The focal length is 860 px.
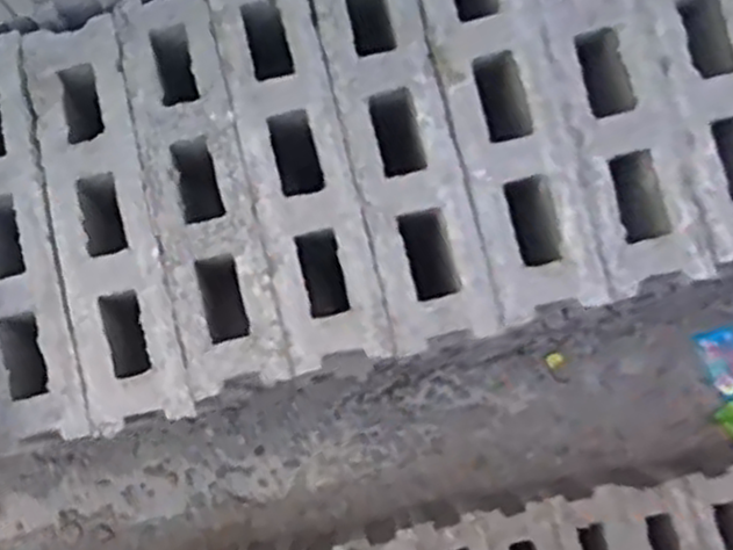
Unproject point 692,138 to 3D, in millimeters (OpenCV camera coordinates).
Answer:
(295, -125, 819)

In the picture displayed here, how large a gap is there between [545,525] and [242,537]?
567 millimetres

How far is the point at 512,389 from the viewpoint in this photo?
163.5 cm

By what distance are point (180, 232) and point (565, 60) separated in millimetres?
391

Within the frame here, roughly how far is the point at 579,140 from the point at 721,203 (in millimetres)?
139

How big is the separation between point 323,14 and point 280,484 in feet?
3.330

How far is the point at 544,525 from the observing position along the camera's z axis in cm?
132.8

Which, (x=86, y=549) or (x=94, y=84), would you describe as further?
(x=86, y=549)

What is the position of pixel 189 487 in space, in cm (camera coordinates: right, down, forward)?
(-33.1, 39.8, 159.3)

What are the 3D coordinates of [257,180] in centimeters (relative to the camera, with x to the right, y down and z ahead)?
(-10.4, -9.0, 81.1)

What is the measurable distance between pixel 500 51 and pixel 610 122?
12.0 centimetres

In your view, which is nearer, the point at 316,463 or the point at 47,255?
the point at 47,255

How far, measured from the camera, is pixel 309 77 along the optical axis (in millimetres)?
817

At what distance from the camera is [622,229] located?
0.810m

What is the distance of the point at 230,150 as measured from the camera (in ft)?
2.678

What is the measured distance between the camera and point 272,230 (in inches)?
31.74

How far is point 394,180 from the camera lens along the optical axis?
0.808 metres

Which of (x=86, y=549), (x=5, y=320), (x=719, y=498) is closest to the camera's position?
(x=5, y=320)

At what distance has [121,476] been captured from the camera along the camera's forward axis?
1.605 meters

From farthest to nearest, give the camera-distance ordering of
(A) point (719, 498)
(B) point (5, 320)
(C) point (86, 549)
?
(C) point (86, 549) > (A) point (719, 498) > (B) point (5, 320)

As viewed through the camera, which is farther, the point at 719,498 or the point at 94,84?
the point at 719,498

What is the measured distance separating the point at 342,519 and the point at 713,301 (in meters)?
0.794

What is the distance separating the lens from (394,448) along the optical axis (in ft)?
5.285
